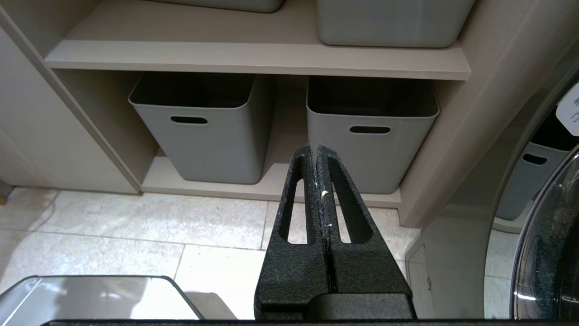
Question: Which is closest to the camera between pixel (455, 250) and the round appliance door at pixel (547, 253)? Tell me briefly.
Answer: Going with the round appliance door at pixel (547, 253).

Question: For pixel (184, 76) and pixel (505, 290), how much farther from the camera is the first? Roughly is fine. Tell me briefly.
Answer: 18in behind.

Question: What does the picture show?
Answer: A black gripper points toward beige shelves holding grey bins, above a pale tiled floor, with a rounded, shiny appliance door at the right.

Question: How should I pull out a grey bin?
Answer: Grip the front handle slot.

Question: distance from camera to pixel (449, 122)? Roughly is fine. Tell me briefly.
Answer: Depth: 20in.

